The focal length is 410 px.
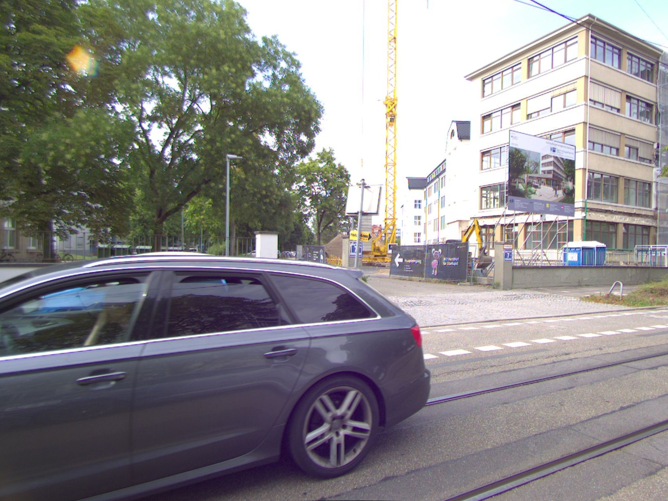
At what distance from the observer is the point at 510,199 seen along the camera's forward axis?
18.4 meters

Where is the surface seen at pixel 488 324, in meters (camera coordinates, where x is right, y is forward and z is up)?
(3.35, 8.75, -1.55)

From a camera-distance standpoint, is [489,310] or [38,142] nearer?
[489,310]

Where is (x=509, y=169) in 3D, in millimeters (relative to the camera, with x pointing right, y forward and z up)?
(7937, 18271, 3524)

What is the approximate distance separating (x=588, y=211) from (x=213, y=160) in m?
32.8

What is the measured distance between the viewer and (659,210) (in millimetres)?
40906

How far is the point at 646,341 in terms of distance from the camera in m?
6.89

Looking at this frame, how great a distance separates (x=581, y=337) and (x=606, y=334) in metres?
0.86

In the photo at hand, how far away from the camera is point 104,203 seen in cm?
1726

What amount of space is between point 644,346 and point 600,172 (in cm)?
3612

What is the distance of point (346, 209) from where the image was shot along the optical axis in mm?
9625

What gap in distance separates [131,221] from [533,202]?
145ft

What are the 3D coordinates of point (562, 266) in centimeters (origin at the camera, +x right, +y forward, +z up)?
(1102, 1933, -72)

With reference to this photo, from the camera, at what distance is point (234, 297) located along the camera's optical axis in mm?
2909

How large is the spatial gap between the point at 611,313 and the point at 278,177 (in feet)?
55.7

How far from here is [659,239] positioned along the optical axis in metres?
38.8

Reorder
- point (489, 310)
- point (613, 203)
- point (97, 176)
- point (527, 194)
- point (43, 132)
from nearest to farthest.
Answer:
point (489, 310) → point (43, 132) → point (97, 176) → point (527, 194) → point (613, 203)

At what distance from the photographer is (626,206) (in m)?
37.9

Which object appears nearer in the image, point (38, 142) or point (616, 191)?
point (38, 142)

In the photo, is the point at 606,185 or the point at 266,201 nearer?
the point at 266,201

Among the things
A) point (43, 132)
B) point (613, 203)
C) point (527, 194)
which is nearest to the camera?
point (43, 132)

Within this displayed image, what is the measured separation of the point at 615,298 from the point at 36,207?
21997 millimetres

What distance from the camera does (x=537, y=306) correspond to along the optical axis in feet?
40.1
